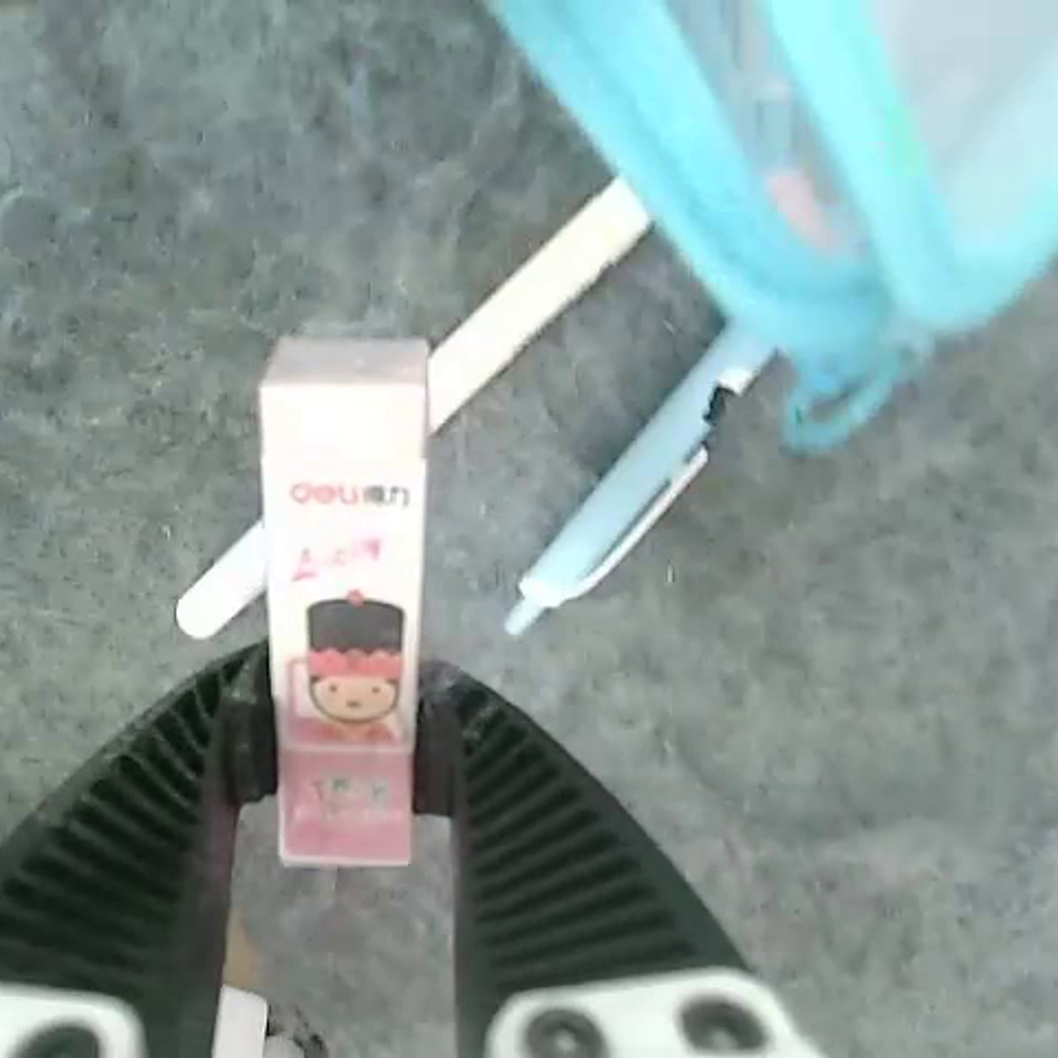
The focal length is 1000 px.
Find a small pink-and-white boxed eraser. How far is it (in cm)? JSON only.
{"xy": [342, 402], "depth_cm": 10.0}
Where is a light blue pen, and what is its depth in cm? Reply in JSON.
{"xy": [666, 457], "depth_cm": 22.9}
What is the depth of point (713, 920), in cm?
8.6
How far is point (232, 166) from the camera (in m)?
0.208
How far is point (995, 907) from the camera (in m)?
0.279
